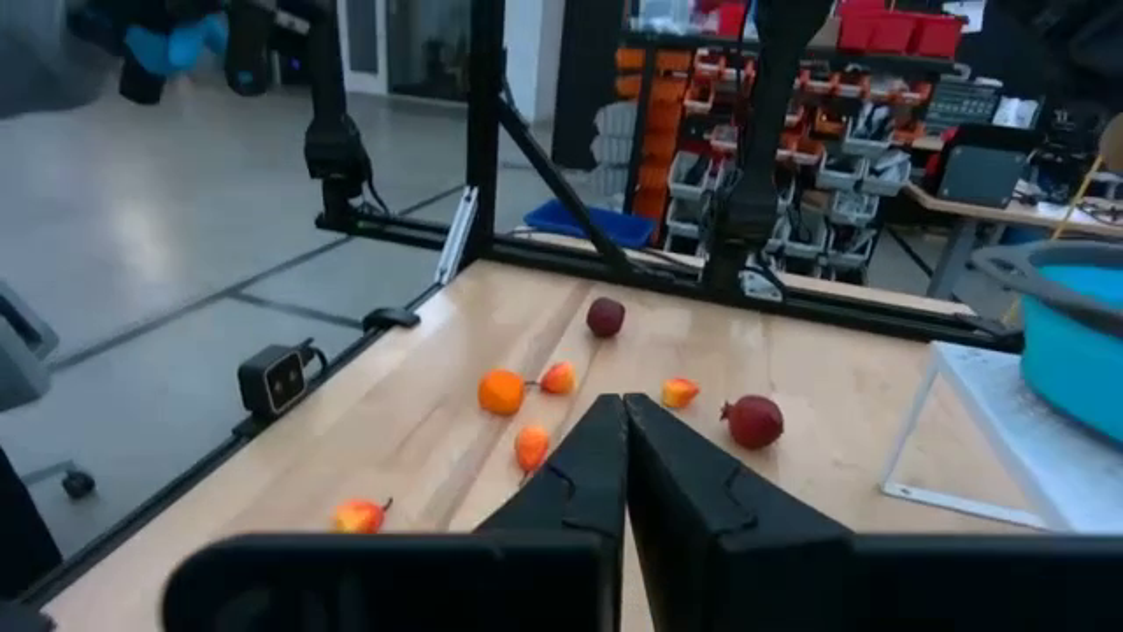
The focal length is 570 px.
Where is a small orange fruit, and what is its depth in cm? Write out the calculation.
Location: (500, 385)
Opposite edges: (479, 386), (521, 397)
Size in the image = sqrt((521 - 479)^2 + (397 - 386)^2) = 43 px
Physical size: about 4.0 cm
Distance = focal length * physical size / size in the image = 570 * 4.0 / 43 = 53.0 cm
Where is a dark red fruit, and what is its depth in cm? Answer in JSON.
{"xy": [606, 309], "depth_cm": 65.9}
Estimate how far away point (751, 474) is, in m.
0.071
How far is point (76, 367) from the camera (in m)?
1.919
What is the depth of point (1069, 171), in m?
2.176
